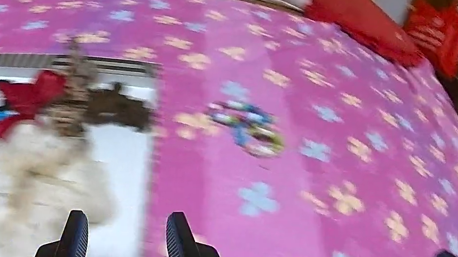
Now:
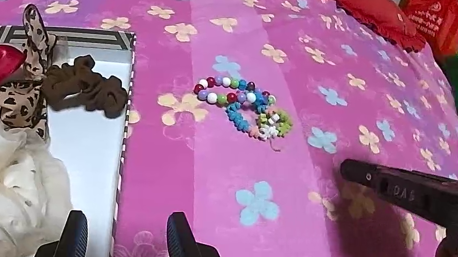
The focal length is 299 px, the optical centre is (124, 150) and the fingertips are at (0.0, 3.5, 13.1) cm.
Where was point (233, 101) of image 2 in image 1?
[239, 121]
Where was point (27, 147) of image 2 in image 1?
[77, 152]
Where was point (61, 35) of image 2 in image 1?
[95, 63]
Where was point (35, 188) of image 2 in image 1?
[87, 183]
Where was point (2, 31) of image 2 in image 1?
[47, 58]
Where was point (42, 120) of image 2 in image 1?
[84, 132]
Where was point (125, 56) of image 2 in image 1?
[150, 82]
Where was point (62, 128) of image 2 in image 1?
[104, 139]
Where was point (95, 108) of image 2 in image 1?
[127, 124]
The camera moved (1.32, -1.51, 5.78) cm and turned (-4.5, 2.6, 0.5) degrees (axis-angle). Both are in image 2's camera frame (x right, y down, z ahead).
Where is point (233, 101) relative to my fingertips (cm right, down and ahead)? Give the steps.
Same point in image 1: (239, 121)
Lens distortion: small
Without the rotation = (239, 121) rotated by (4.5, -2.6, -0.5) degrees = (224, 97)
Disparity in x = 224 − 233 = -9 px, too small to triangulate
Depth by eye ≈ 25.8 cm
Right of the camera ≈ 10.0 cm
Down from the camera ≈ -4.5 cm
Offset = (right, down, depth) − fingertips = (10.0, -4.5, 25.8) − (0.0, 3.5, 13.1) = (10.0, -8.0, 12.7) cm
Between the fingers? no
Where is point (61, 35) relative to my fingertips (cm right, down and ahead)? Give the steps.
Same point in image 1: (95, 63)
Lens distortion: too large to triangulate
Depth by eye ≈ 27.2 cm
Right of the camera ≈ -6.2 cm
Down from the camera ≈ -11.3 cm
Offset = (right, down, depth) − fingertips = (-6.2, -11.3, 27.2) − (0.0, 3.5, 13.1) = (-6.2, -14.8, 14.1) cm
Between the fingers? no
